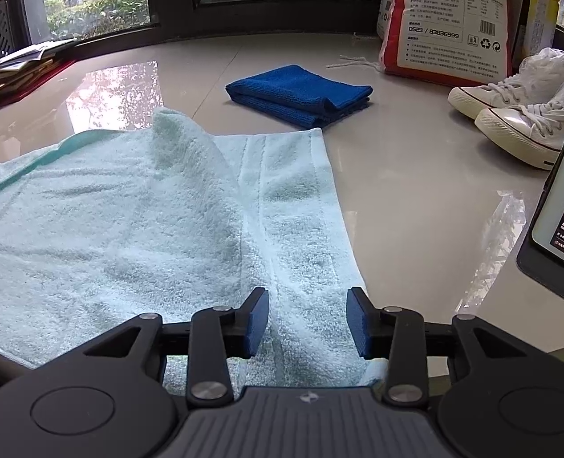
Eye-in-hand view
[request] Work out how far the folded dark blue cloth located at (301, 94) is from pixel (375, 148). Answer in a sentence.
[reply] distance from the folded dark blue cloth located at (301, 94) to pixel (375, 148) is roughly 114 mm
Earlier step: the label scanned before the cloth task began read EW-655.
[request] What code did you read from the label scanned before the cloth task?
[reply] The label read EW-655.
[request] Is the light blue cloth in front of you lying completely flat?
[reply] No, it has a raised, rumpled fold running through it.
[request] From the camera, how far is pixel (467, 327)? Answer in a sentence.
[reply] In this image, the depth of pixel (467, 327) is roughly 77 mm.
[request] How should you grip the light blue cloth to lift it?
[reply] Pinch a raised fold or edge gently.
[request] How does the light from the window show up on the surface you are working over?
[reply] It makes bright, glossy reflections on the shiny surface.
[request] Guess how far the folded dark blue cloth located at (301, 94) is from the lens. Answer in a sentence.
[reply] The camera sees the folded dark blue cloth located at (301, 94) at a depth of 372 mm.
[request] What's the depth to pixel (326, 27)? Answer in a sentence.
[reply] The estimated depth of pixel (326, 27) from the camera is 786 mm.
